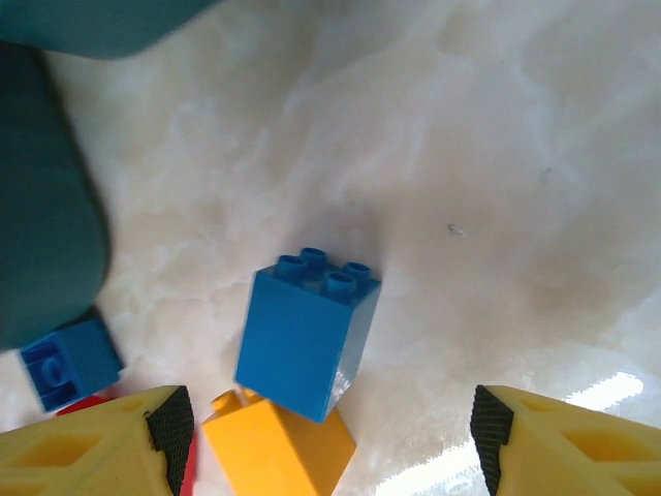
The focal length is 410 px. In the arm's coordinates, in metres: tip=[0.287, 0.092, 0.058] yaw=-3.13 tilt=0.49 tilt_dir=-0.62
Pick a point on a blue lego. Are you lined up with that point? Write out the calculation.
Blue lego: pixel (311, 312)
Spot straight below the gripper: (391, 331)
Offset right in the picture ≈ -0.015 m
Offset up in the picture ≈ 0.014 m
Picture right, in the arm's axes = (cos(yaw), sin(yaw)) = (cos(-3.13), sin(-3.13)) = (-1.000, -0.012)
Picture up, in the arm's axes = (-sin(yaw), cos(yaw)) = (0.012, -1.000)
Move = offset right × picture right + offset up × picture up = -0.015 × (-1.000, -0.012) + 0.014 × (0.012, -1.000) = (0.015, -0.014) m
New position = tip + move = (0.287, 0.092) + (0.015, -0.014) = (0.302, 0.078) m
Length of the move = √(0.015² + (-0.014)²) = 0.021 m
Lined up (within 0.02 m)? 0.021 ≥ 0.02, so no
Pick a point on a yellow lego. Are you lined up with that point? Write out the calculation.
Yellow lego: pixel (272, 452)
Spot straight below the gripper: (391, 331)
Offset right in the picture ≈ -0.029 m
Offset up in the picture ≈ -0.034 m
Picture right, in the arm's axes = (cos(yaw), sin(yaw)) = (cos(-3.13), sin(-3.13)) = (-1.000, -0.012)
Picture up, in the arm's axes = (-sin(yaw), cos(yaw)) = (0.012, -1.000)
Move = offset right × picture right + offset up × picture up = -0.029 × (-1.000, -0.012) + (-0.034) × (0.012, -1.000) = (0.029, 0.034) m
New position = tip + move = (0.287, 0.092) + (0.029, 0.034) = (0.316, 0.126) m
Length of the move = √(0.029² + 0.034²) = 0.045 m
Lined up (within 0.02 m)? 0.045 ≥ 0.02, so no
